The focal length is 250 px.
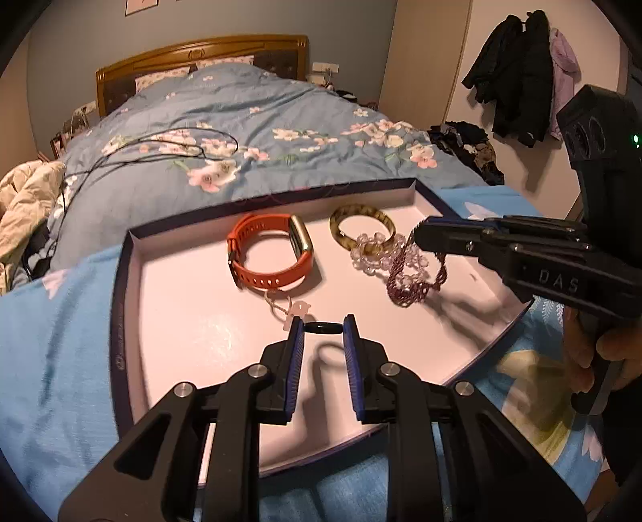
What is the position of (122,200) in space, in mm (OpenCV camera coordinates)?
(-328, -97, 298)

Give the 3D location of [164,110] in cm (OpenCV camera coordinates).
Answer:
(-58.5, -55.5, 65.0)

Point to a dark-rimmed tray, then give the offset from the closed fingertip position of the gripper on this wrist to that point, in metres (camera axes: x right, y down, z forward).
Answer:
(120, 289), offset (-0.136, -0.015, -0.005)

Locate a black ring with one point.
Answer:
(323, 328)

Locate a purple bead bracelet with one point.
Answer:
(413, 285)

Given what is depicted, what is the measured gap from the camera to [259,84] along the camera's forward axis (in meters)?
1.174

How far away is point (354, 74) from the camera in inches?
74.05

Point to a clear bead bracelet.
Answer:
[371,251]

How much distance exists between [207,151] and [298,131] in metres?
0.321

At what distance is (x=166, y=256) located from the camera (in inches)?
7.02

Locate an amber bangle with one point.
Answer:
(361,223)

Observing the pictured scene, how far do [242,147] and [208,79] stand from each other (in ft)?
3.411

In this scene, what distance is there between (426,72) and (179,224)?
2.261 metres

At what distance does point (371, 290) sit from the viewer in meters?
0.182

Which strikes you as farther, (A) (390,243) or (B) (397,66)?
(B) (397,66)

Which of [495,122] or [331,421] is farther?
[495,122]

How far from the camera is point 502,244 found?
0.100 meters

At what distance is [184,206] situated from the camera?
13.36 inches

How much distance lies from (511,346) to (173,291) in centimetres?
27.7

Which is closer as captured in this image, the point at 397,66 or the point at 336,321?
the point at 336,321

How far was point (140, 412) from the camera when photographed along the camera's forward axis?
0.294 ft

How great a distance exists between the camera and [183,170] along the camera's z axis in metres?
0.382

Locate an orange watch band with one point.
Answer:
[269, 257]
